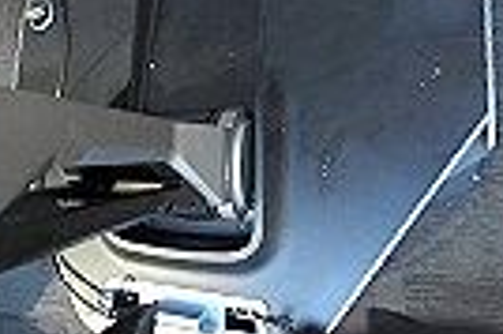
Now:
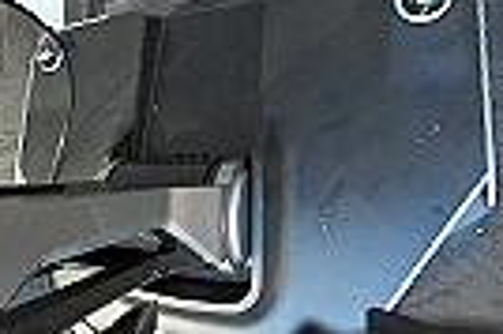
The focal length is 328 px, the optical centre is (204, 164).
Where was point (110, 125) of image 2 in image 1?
[106, 83]
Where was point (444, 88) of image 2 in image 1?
[447, 31]
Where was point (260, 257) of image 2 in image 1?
[261, 205]
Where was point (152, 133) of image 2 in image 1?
[148, 90]
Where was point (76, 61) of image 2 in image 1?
[68, 18]
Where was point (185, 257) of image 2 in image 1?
[189, 196]
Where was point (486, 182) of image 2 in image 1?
[486, 122]
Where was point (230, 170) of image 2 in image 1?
[231, 117]
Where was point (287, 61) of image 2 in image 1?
[287, 10]
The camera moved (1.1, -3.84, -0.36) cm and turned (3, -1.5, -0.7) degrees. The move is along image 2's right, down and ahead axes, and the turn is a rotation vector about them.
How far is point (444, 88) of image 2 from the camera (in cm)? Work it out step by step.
Match in image 1: (447, 31)
Lens distortion: small
Corrected for the turn = (447, 31) rotated by (-3, 1.5, 0.7) degrees = (457, 51)
Shift in y = 51 - 88 = -37 px
Pixels from centre = 51 - 164 = -113 px
Depth = (focal length * move down - pixels from centre * move ahead) / shift = (328 * (-3.84) - (-113) * (-0.36)) / (-37) = (-1259.52 - 40.68) / (-37) = -1300.2 / (-37) = 35.1 cm
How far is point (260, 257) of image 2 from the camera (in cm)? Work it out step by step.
Match in image 1: (261, 205)
Lens distortion: small
Corrected for the turn = (261, 205) rotated by (-3, 1.5, 0.7) degrees = (270, 224)
Shift in y = 224 - 257 = -33 px
Pixels from centre = 224 - 164 = 60 px
Depth = (focal length * move down - pixels from centre * move ahead) / shift = (328 * (-3.84) - 60 * (-0.36)) / (-33) = (-1259.52 - (-21.6)) / (-33) = -1237.92 / (-33) = 37.5 cm
